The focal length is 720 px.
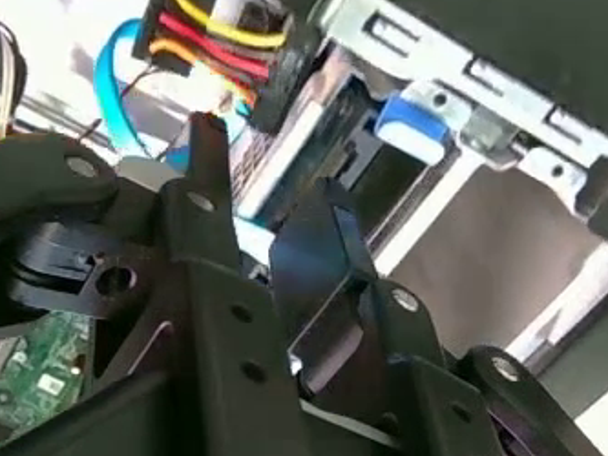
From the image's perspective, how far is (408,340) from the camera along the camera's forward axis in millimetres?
115

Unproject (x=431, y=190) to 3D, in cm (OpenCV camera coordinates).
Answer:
(3.2, -1.0, 19.2)

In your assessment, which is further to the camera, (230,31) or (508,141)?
(508,141)

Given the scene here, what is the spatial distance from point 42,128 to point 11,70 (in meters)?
0.075

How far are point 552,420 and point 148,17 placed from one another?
4.87 inches

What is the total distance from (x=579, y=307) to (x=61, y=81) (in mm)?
242

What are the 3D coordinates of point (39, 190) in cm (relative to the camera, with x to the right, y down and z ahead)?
(-3.7, -0.5, 9.7)

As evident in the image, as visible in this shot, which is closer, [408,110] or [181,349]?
[181,349]

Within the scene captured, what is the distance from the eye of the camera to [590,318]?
193 millimetres

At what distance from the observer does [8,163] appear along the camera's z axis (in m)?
0.098

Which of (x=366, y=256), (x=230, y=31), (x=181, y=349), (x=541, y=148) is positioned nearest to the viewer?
(x=181, y=349)

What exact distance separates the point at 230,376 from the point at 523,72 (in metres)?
0.105

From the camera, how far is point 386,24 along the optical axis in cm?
15.3

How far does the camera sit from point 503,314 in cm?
22.7

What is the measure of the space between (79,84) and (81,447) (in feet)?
0.934

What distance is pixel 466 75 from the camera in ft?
0.526

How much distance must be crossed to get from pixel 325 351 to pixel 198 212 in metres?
0.034

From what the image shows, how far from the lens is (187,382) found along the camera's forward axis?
0.264 ft

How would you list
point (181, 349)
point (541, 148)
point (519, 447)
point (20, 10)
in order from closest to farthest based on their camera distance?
point (181, 349)
point (519, 447)
point (541, 148)
point (20, 10)

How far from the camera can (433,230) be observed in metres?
0.322

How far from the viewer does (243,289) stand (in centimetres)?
9.6

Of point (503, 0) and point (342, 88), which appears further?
point (342, 88)

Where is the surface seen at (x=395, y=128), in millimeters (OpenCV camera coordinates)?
(21, -23, 173)
